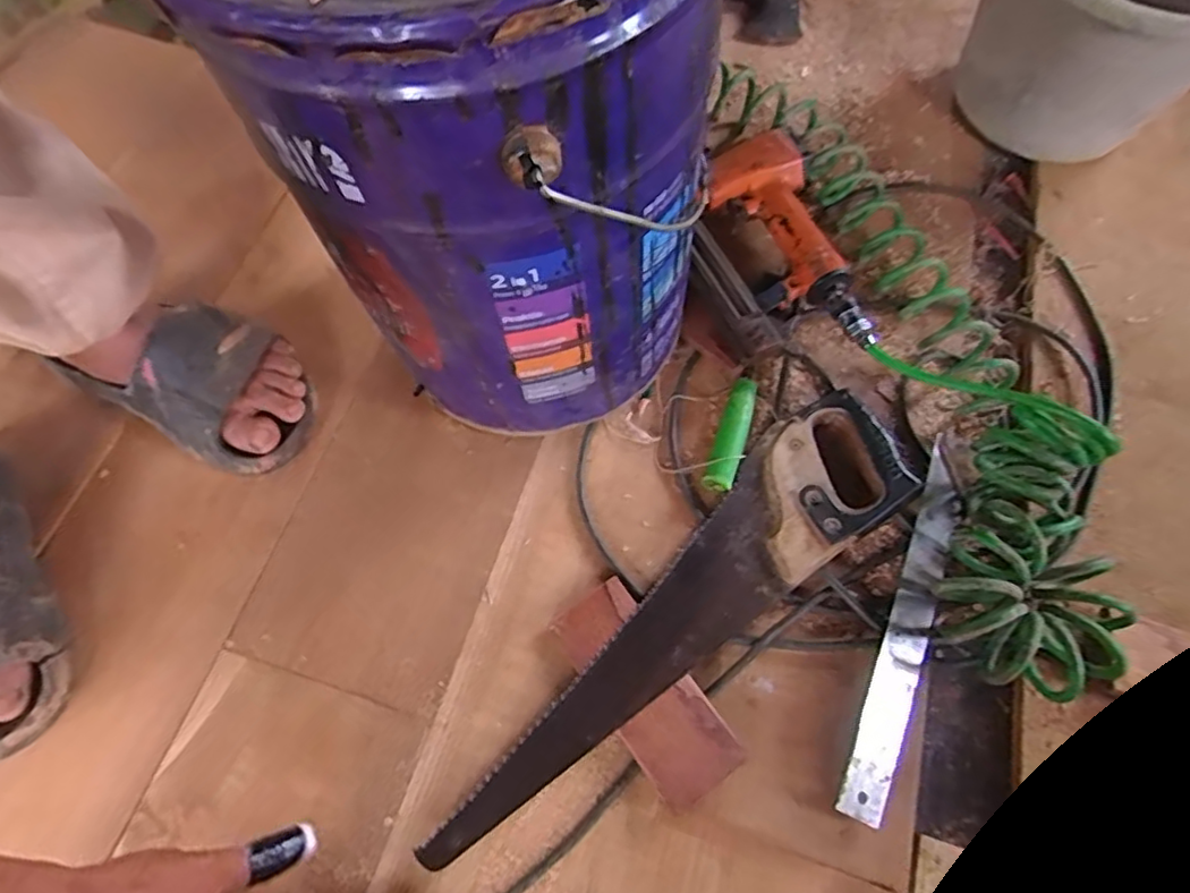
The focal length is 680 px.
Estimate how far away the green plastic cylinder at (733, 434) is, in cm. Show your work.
Edge pixels: (750, 377), (714, 491)
True size ≈ 10.3 cm
Size in the image = sqrt((750 - 714)^2 + (491 - 377)^2) = 120 px
Depth = focal length * true size / size in the image = 680 * 10.3 / 120 = 58.4 cm
